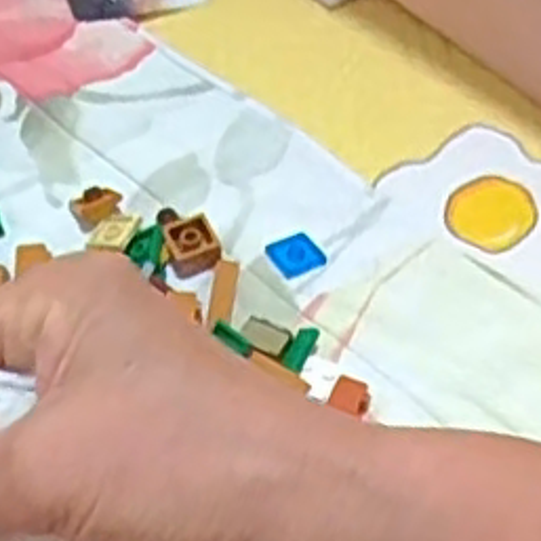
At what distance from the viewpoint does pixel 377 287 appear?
396mm

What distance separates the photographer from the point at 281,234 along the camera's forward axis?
41.5 centimetres

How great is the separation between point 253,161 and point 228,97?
3.4cm

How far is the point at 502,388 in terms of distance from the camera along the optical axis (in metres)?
0.372

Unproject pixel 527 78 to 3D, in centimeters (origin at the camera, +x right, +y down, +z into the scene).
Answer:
(10.1, -7.5, 45.9)

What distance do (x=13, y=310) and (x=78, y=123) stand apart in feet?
0.586

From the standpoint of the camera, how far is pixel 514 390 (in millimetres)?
371

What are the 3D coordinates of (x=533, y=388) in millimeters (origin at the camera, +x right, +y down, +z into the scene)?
(83, 37, 371)

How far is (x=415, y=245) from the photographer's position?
1.333 ft

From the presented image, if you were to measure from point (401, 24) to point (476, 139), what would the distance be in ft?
0.234

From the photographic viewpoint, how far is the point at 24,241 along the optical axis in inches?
16.09

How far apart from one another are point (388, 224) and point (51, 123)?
13.4 centimetres

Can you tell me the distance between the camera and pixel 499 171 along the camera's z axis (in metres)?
0.436

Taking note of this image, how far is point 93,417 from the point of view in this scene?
25.6 cm

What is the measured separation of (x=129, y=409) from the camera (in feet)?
0.842

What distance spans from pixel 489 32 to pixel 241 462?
26.4 cm

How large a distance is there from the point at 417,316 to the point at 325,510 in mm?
145

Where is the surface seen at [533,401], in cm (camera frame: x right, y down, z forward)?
(8.2, 4.1, 36.9)
